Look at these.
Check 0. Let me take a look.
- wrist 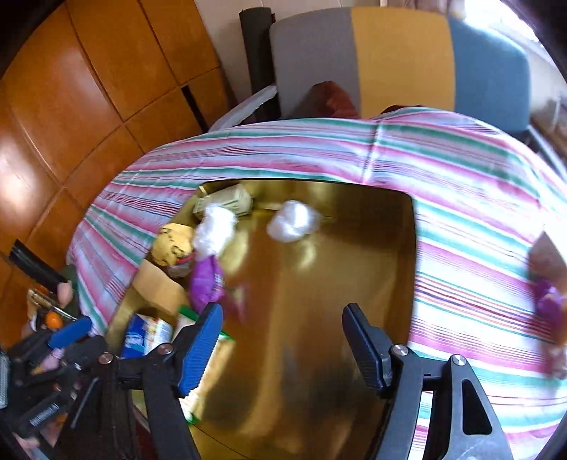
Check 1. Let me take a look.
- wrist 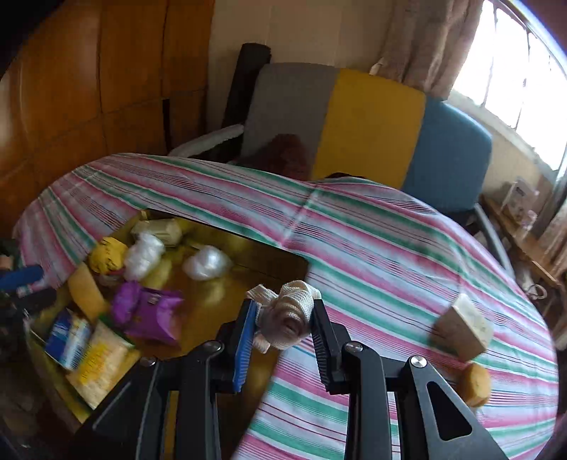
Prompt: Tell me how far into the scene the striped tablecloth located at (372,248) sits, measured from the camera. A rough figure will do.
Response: 36 cm.

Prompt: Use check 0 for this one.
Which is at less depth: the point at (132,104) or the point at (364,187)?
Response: the point at (364,187)

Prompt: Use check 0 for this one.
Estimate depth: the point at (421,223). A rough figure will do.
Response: It's 22 cm away.

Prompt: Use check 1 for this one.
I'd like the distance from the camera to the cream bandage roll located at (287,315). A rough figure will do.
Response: Close to 11 cm.

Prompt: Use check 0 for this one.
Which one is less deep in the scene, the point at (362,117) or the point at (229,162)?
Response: Looks like the point at (229,162).

